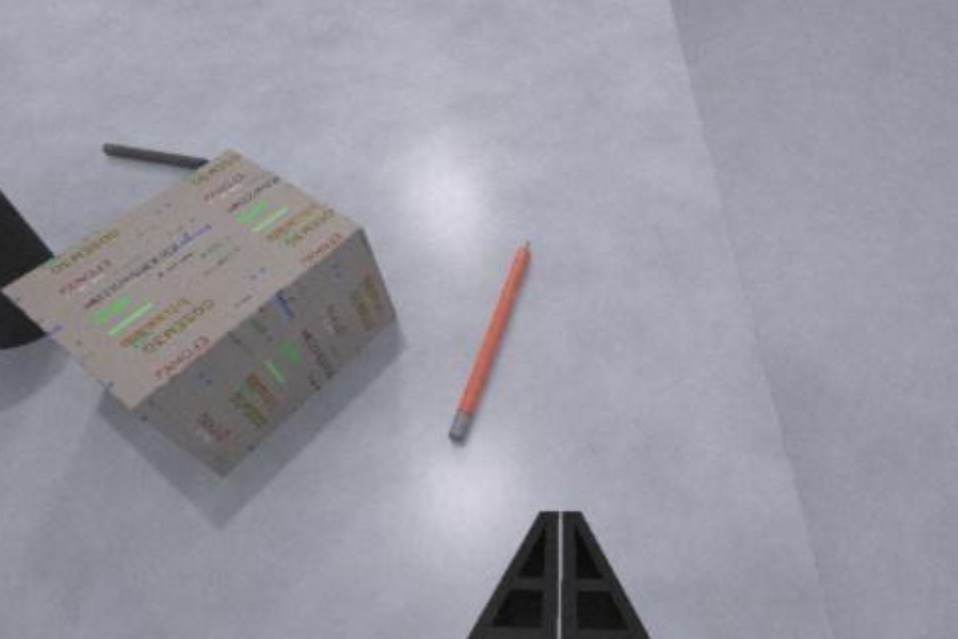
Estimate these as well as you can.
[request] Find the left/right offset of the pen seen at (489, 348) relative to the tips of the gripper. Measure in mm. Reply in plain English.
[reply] With respect to the gripper tips, the lateral displacement of the pen seen at (489, 348) is 42 mm to the left.
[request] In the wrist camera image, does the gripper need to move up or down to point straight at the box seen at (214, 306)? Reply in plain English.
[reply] To face the box seen at (214, 306) head-on, the arm should shift in its camera frame up.
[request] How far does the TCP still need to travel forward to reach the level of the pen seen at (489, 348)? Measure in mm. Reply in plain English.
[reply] In the pointing direction, the distance still to close between the jaws and the pen seen at (489, 348) is 190 mm.
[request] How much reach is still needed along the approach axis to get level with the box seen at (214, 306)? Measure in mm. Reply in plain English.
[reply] Along where the gripper points, the separation between its tips and the box seen at (214, 306) is 129 mm.
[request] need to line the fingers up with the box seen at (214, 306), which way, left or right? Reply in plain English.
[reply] Relative to the end effector, the box seen at (214, 306) falls on the left.
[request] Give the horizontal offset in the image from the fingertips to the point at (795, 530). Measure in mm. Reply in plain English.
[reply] The sideways correction needed to align the end effector with the point at (795, 530) is 116 mm to the right.
